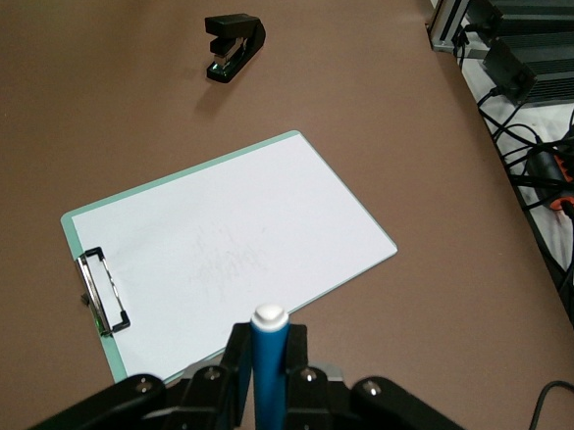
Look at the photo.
> I'm trying to tell which is farther from the camera, the surface at [101, 145] or the surface at [384, 368]. Reply in plain English.
Looks like the surface at [101, 145].
> I'm trying to tell which is farther from the camera, the surface at [495, 227] or the surface at [1, 62]. Reply in plain English.
Looks like the surface at [1, 62].
> I'm trying to tell which is farther from the camera, the surface at [262, 282] or the blue marker at [269, 367]. Reply in plain English.
Looks like the surface at [262, 282].
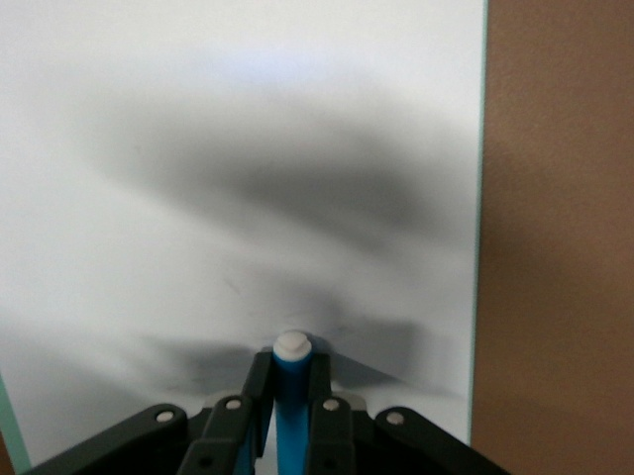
> I'm trying to tell which is farther from the camera, the clipboard at [248, 148] or the surface at [172, 402]. Reply in plain English.
Looks like the surface at [172, 402].
